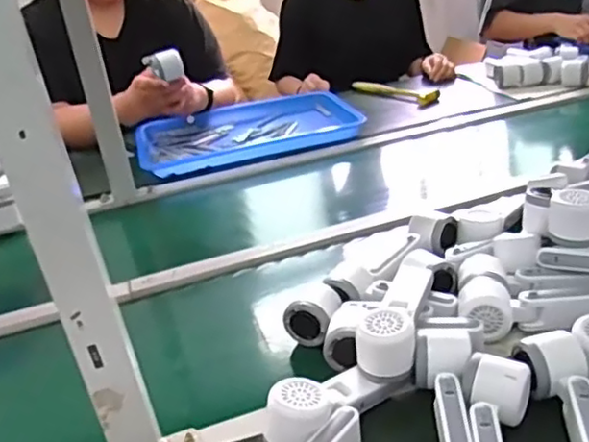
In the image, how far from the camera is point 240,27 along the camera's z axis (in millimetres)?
2716

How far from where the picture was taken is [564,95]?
4.643ft

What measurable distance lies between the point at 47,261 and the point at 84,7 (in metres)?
0.70

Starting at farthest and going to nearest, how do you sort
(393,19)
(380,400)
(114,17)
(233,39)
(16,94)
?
1. (233,39)
2. (393,19)
3. (114,17)
4. (380,400)
5. (16,94)

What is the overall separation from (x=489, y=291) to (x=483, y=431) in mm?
199

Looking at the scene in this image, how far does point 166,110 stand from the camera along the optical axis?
1.38 meters

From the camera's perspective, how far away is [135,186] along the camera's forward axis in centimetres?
122.4

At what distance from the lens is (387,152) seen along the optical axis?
208.3cm

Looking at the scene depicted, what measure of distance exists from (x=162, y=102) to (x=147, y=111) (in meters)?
0.05

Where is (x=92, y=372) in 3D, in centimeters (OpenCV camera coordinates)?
(-16.8, 12.7, 54.9)

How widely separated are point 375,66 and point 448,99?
1.534 ft

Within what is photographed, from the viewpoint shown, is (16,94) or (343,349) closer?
(16,94)

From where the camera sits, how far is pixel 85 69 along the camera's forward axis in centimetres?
109.8

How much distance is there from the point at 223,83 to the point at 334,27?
386mm

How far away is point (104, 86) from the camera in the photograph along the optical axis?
112.9 cm

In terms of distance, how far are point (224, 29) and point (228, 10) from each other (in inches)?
3.11

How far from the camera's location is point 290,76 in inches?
73.45

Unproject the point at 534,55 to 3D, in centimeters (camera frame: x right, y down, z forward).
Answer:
(58.7, -40.5, 153.7)

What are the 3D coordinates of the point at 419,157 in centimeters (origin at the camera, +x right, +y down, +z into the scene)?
(40.1, -20.5, 204.1)

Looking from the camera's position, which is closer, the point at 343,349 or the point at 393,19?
the point at 343,349

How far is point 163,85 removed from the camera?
4.314 feet

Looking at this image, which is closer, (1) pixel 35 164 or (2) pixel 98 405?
(1) pixel 35 164

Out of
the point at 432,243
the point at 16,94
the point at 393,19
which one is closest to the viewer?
the point at 16,94
